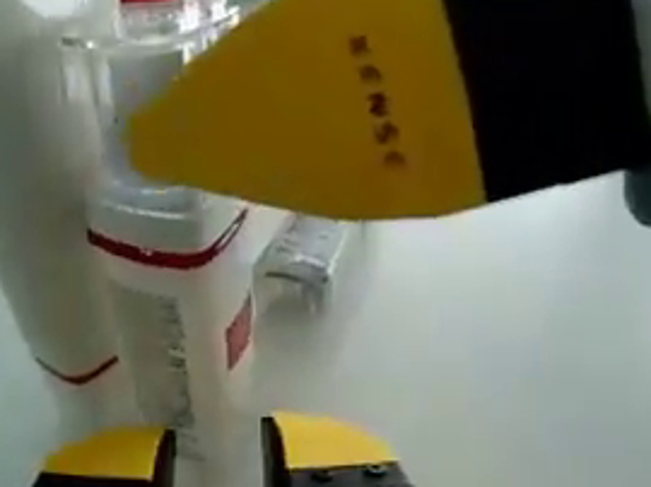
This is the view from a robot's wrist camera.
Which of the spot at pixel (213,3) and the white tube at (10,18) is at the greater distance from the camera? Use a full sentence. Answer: Given the spot at pixel (213,3) and the white tube at (10,18), the farther one from the lens is the spot at pixel (213,3).
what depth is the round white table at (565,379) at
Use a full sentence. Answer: The z-distance from the camera to the round white table at (565,379) is 0.172m.
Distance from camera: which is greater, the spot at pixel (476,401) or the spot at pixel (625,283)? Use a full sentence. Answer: From the camera's viewpoint, the farther of the spot at pixel (476,401) and the spot at pixel (625,283) is the spot at pixel (625,283).
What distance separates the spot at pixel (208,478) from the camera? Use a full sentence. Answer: Looking through the camera, the spot at pixel (208,478) is about 0.133m away.
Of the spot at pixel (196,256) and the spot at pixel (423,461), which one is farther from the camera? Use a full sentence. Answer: For the spot at pixel (423,461) versus the spot at pixel (196,256), the deeper object is the spot at pixel (423,461).
